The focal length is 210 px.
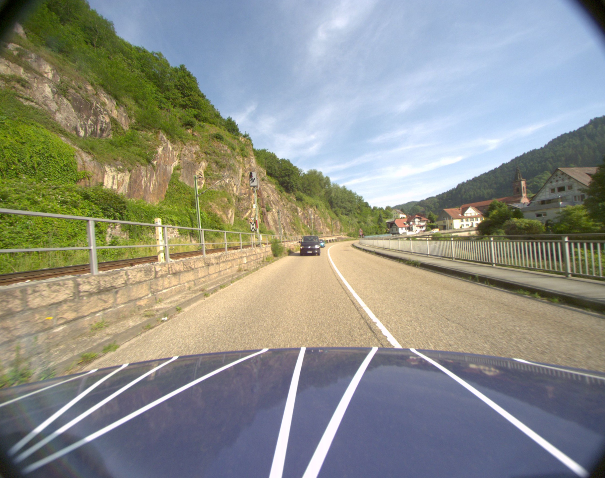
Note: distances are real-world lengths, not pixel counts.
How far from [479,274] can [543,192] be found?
66.1 metres

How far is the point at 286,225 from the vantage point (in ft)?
199

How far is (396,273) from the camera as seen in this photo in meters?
9.91

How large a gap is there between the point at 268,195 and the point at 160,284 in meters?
56.4

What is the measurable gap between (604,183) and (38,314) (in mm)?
49117

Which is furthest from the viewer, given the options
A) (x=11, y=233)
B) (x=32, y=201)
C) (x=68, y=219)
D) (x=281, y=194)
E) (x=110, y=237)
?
(x=281, y=194)

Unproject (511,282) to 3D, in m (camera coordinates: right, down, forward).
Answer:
(6.30, 1.26, 6.44)

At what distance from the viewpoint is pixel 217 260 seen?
8415mm

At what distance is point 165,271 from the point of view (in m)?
5.52

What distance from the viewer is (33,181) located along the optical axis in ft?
46.3

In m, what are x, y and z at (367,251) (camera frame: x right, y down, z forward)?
(6.86, 1.15, 22.93)

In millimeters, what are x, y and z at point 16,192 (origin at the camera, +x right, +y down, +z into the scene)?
(-14323, -2420, 10614)

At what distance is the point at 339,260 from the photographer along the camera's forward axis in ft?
53.4

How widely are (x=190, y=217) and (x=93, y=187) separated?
728 cm

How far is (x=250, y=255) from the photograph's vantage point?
12535 millimetres

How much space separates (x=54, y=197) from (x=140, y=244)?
4816 millimetres

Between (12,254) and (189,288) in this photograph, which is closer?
(189,288)

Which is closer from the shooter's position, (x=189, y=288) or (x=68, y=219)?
(x=189, y=288)

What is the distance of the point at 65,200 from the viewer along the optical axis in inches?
471

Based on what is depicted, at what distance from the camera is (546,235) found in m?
39.6

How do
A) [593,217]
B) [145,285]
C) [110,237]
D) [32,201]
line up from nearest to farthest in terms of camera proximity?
[145,285] → [32,201] → [110,237] → [593,217]

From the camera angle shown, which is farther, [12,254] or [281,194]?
[281,194]

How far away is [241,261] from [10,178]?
1552cm
